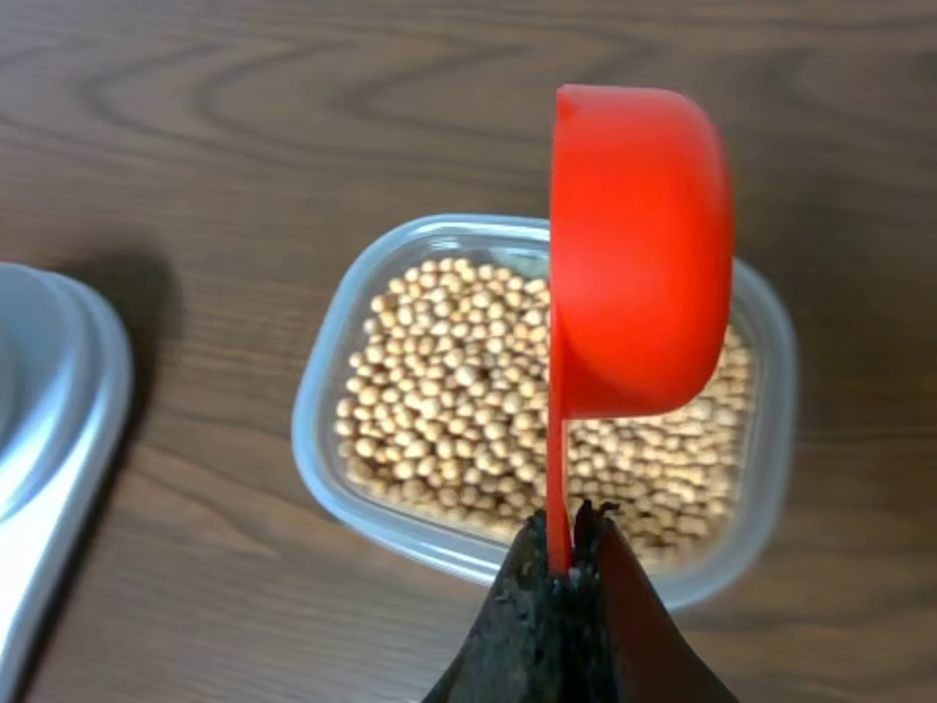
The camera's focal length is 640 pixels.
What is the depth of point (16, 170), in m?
0.40
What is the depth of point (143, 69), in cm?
41.3
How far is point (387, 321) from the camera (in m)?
0.24
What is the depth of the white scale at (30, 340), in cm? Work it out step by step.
Actual span ≈ 17.4 cm
Opposite edges: (32, 270), (32, 643)
Span in pixels = 643 - 270 = 373 px
Distance = focal length · actual span / span in pixels = 640 · 17.4 / 373 = 29.9 cm
